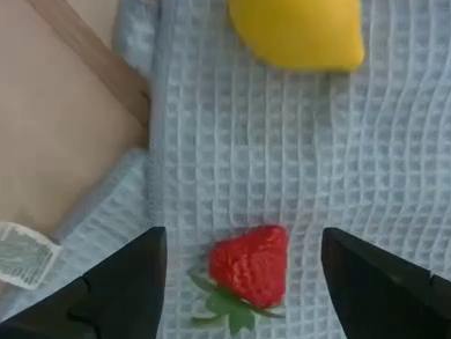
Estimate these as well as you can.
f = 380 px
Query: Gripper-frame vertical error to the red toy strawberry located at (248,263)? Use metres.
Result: Go 0.037 m down.
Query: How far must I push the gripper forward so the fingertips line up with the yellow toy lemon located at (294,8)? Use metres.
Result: 0.059 m more.
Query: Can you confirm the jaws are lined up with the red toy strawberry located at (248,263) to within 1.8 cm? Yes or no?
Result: no
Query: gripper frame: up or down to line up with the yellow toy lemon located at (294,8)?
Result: Shift up.
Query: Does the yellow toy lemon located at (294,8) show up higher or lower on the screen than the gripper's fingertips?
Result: The yellow toy lemon located at (294,8) is higher in the photo.
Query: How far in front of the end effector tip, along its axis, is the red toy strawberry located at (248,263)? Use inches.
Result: 1.9 in.
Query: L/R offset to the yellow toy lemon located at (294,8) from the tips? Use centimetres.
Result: It comes to 1.8 cm right.
